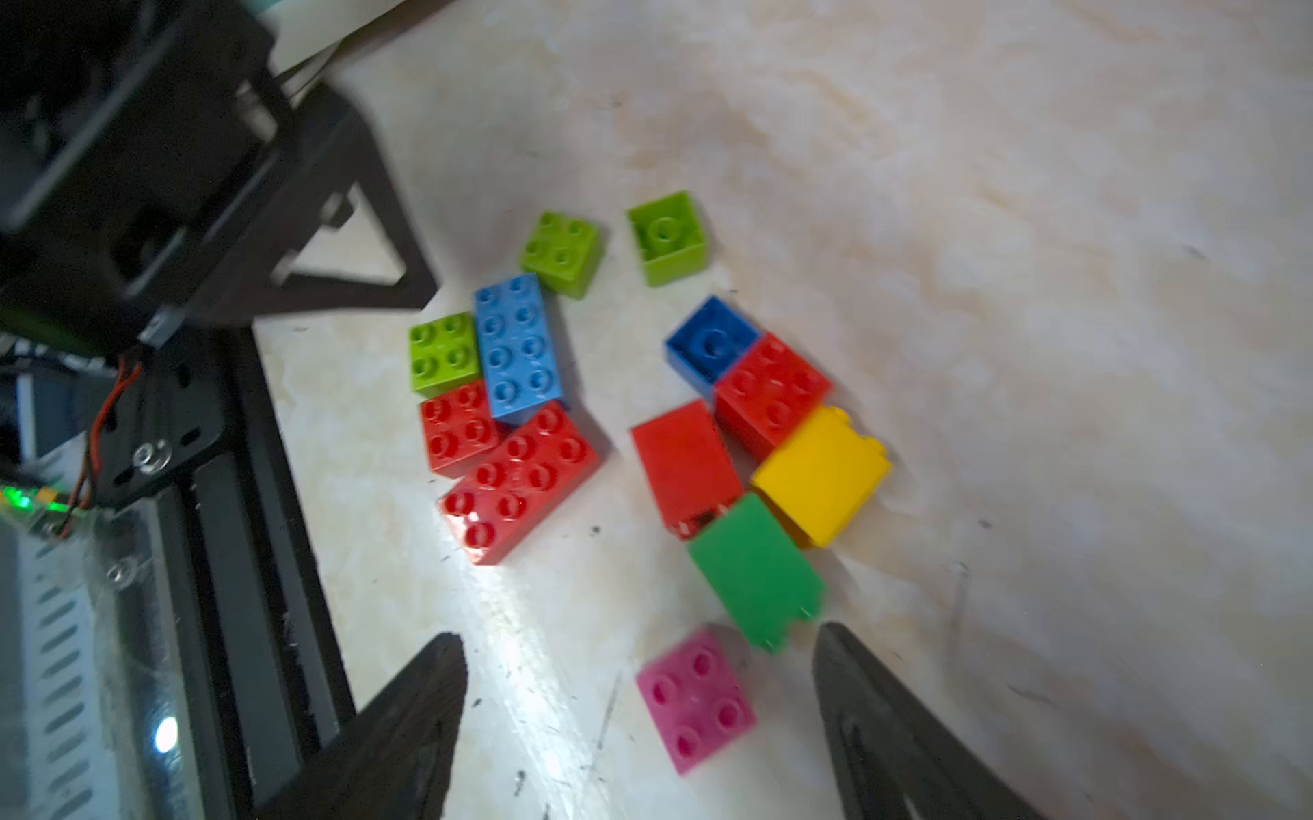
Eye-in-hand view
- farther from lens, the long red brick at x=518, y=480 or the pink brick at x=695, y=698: The long red brick.
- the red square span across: 3.0 cm.
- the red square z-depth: 20.4 cm.
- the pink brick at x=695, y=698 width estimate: 3.2 cm.
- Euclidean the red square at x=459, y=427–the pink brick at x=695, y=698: 13.8 cm.
